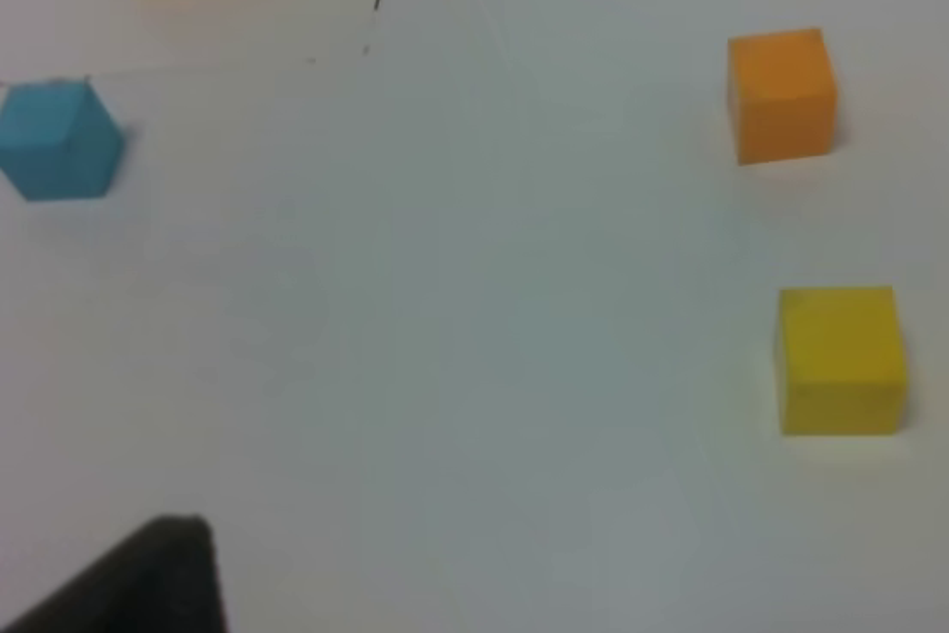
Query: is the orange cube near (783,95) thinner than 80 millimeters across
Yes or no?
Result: Yes
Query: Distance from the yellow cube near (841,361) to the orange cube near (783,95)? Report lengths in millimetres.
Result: 127
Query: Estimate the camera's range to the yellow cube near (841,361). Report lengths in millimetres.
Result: 342
